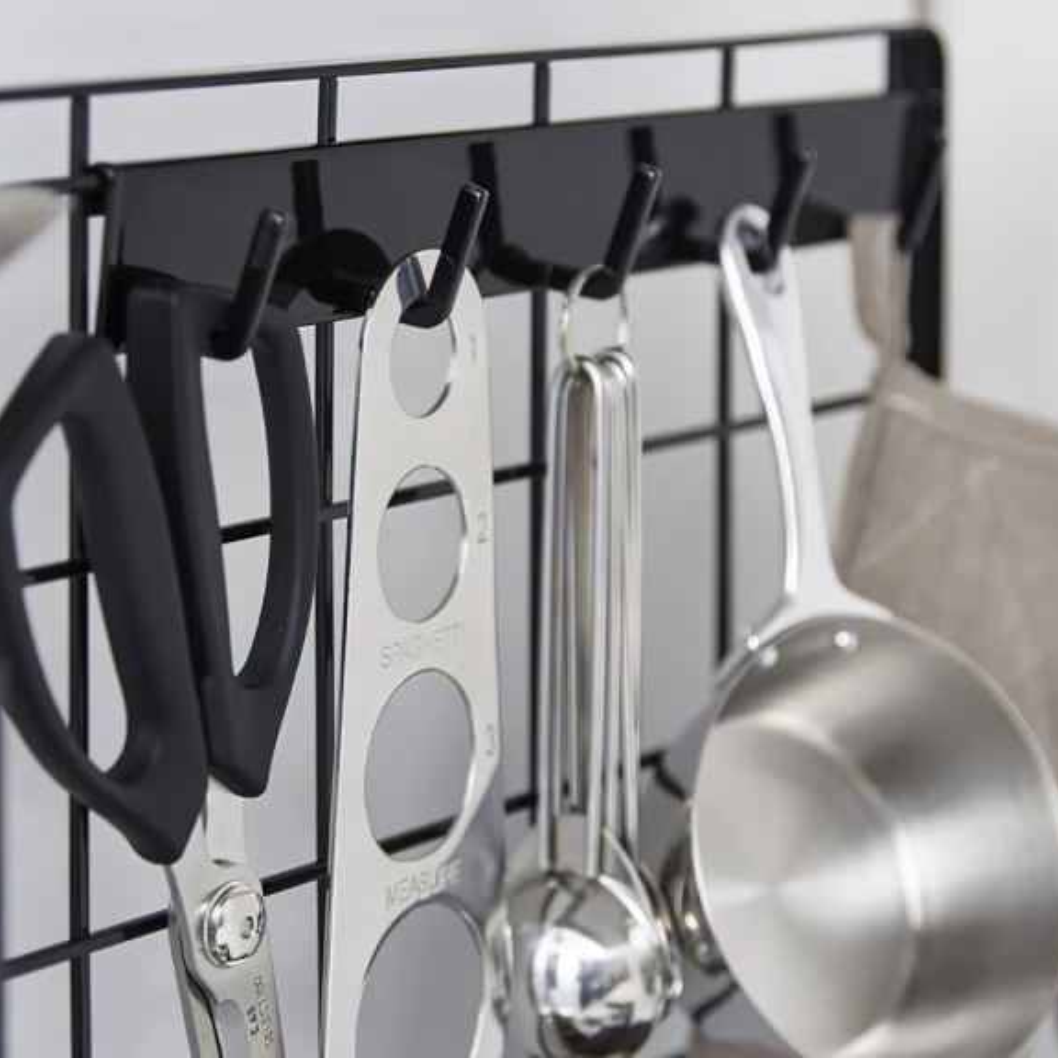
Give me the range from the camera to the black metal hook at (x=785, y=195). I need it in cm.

Approx. 64.8 cm.

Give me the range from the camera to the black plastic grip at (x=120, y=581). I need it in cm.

Approx. 49.6 cm.

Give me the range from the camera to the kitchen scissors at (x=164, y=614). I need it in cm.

Approx. 49.7 cm.

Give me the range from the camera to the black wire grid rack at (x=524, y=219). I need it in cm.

Approx. 59.6 cm.

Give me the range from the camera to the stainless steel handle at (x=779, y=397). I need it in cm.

Approx. 64.3 cm.

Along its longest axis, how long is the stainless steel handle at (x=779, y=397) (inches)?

Approx. 3.6 in.

